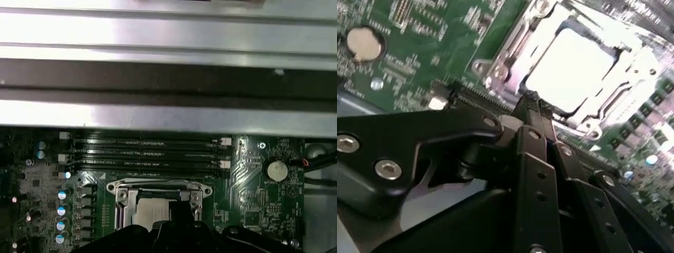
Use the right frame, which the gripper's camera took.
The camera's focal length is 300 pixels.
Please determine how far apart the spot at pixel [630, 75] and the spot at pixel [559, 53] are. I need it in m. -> 0.05 m.
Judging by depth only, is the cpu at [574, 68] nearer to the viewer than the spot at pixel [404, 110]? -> Yes.
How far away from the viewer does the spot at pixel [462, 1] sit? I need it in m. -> 0.17 m.
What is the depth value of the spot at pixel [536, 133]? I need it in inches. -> 5 in.
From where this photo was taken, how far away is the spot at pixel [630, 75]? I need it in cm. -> 19 cm.
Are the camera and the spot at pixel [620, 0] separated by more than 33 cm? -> No.
